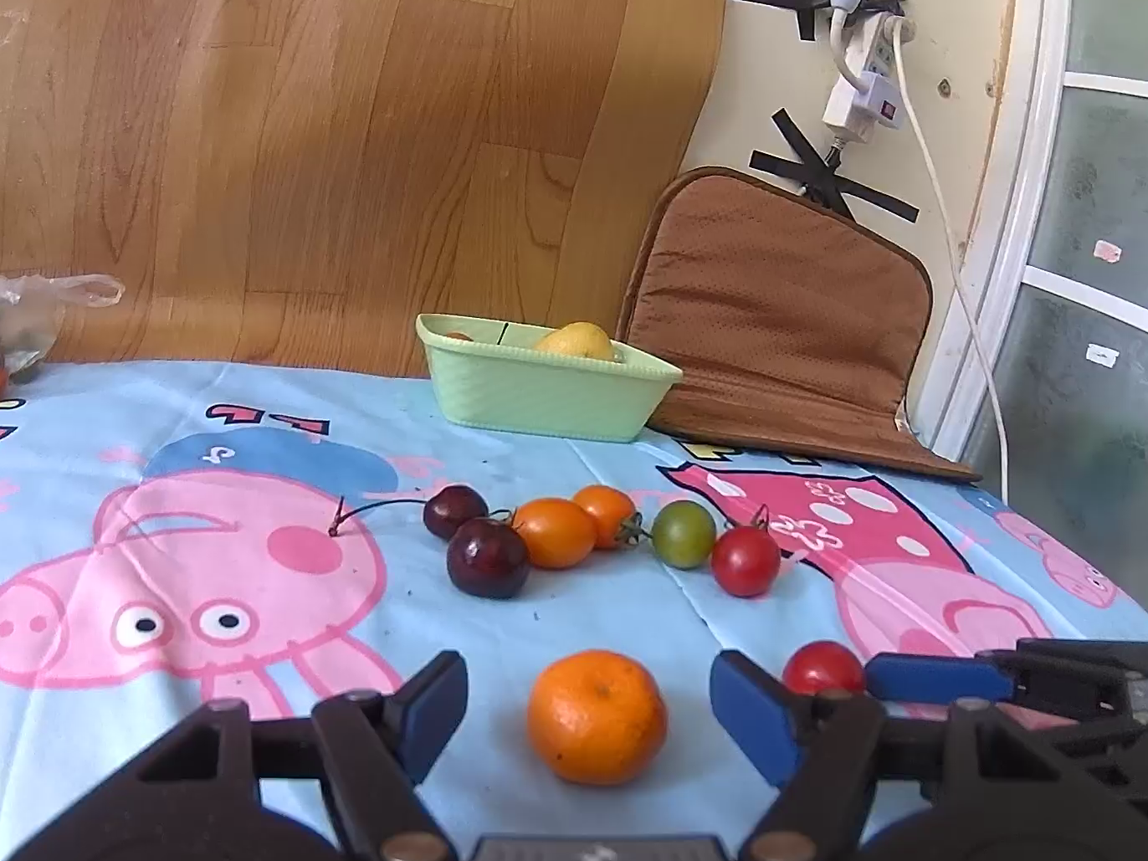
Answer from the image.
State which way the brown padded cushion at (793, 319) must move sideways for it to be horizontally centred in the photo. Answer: Left
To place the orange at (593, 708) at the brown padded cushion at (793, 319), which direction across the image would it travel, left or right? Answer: Right
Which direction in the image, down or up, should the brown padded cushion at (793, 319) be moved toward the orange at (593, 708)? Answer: Down
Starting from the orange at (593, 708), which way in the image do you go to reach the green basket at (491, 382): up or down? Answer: Up
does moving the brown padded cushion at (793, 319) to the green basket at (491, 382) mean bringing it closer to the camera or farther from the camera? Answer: Closer
